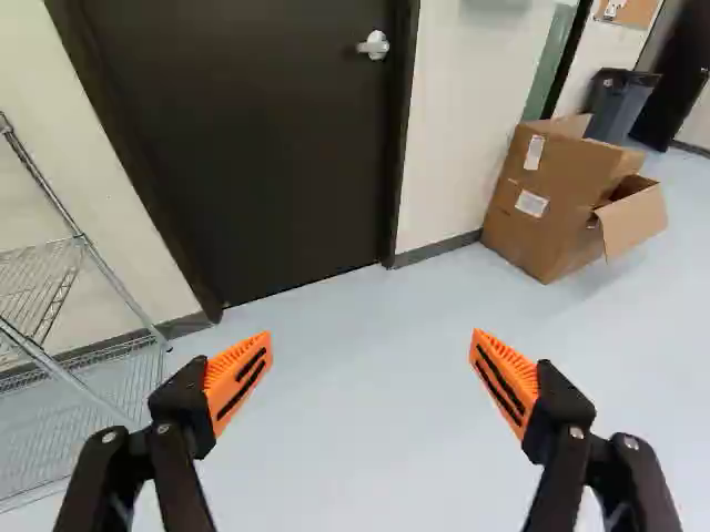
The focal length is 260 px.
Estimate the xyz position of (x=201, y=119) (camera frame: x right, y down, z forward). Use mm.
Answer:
(-564, -546, 899)

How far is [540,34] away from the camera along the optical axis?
114.1 cm

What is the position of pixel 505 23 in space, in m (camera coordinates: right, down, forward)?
(0.564, -1.023, 1.036)

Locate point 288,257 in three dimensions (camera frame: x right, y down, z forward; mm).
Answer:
(-381, -101, 1318)

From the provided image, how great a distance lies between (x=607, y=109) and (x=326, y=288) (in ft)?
11.349

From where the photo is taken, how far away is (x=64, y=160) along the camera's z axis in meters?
0.755

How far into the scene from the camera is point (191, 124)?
0.897m

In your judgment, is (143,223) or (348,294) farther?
(348,294)

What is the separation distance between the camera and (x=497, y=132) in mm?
1331

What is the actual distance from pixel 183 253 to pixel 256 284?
0.367m

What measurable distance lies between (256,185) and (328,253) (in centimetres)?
47.7

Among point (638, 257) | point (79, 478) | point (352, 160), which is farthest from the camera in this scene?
point (638, 257)

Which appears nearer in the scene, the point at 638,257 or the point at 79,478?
the point at 79,478

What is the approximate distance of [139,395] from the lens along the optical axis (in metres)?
0.994

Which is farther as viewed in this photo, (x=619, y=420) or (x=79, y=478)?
(x=619, y=420)

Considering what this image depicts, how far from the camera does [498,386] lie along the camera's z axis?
0.469 feet

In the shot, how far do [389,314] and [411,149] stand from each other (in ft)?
2.543

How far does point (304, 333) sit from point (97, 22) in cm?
117.3

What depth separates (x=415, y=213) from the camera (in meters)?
1.406

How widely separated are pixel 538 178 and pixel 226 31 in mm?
1407

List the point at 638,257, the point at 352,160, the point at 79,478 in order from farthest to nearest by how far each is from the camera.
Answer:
the point at 638,257
the point at 352,160
the point at 79,478

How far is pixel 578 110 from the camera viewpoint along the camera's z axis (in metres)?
2.720

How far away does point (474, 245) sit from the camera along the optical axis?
1734 mm
